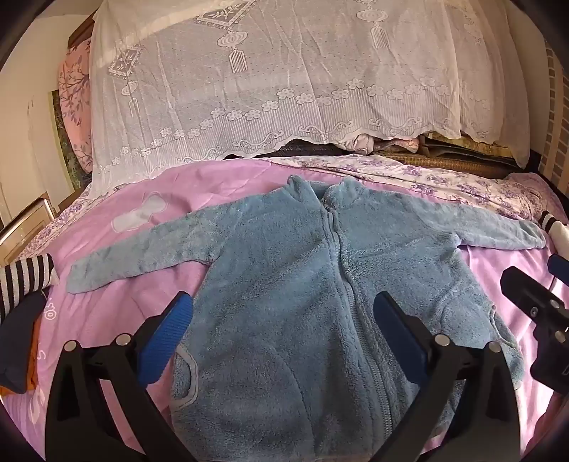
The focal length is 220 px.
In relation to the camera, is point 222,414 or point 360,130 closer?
point 222,414

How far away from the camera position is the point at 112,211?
481 mm

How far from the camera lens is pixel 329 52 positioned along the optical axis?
47.3cm

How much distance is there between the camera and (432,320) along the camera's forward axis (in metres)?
0.165

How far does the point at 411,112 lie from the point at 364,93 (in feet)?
0.500

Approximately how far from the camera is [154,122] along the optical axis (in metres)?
0.635

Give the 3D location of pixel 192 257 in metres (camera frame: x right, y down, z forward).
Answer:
(-0.121, 0.033, 0.275)

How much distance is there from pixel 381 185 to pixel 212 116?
1.867 ft

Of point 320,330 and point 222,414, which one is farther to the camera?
point 320,330

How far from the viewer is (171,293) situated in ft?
0.765

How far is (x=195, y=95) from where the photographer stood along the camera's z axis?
0.590 metres

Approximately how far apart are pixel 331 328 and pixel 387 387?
7.8 centimetres

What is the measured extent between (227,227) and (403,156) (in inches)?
22.51

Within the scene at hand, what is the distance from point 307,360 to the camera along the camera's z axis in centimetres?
16.3

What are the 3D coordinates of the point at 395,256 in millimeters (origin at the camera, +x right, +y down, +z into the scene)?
(142, 30, 249)

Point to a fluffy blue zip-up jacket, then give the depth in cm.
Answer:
(285,284), 23.0 cm

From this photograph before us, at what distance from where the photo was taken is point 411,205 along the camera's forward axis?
1.139 feet
